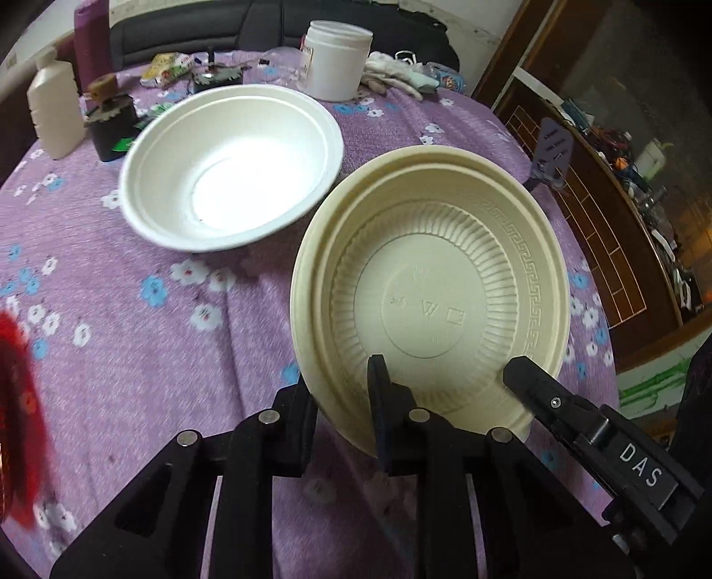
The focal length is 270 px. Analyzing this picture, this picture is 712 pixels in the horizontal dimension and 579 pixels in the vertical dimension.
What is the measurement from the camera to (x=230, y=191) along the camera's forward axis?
191 millimetres

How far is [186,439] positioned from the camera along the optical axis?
2.51 inches

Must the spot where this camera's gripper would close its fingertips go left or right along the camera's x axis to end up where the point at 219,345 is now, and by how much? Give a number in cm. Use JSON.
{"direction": "left", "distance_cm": 7.2}

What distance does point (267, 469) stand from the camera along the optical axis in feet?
0.200

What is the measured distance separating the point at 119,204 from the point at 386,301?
0.759 feet

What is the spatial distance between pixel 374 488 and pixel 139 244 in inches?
8.96

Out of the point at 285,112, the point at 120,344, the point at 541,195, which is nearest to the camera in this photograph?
the point at 120,344

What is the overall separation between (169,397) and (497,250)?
211mm

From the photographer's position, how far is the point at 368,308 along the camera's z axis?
143 mm

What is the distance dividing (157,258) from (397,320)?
16.4 cm

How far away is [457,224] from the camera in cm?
14.5

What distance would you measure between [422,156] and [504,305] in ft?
0.325

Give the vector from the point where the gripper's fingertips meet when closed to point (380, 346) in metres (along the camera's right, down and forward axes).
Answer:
(0.020, -0.006, 0.012)

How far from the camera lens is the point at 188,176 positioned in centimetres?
18.2

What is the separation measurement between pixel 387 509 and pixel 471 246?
0.168m

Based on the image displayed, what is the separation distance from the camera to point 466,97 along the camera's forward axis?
425 millimetres

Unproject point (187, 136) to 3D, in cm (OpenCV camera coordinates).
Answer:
(-12.3, -12.3, 16.7)

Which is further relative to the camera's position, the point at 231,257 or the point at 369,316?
the point at 231,257

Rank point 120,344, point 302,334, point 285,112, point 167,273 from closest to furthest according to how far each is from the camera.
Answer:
point 302,334 < point 120,344 < point 167,273 < point 285,112

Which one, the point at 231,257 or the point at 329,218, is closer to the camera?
the point at 329,218

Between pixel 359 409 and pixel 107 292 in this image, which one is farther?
pixel 107 292

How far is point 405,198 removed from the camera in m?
0.132

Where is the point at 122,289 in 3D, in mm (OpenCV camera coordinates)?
(-152, -2, 145)

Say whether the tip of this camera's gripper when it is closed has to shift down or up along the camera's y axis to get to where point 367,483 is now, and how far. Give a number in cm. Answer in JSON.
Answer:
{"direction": "down", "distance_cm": 7.7}

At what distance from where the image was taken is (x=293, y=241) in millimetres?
188

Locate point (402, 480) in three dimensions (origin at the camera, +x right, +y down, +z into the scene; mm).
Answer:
(37, 116, 137)

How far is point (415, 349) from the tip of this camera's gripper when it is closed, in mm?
43
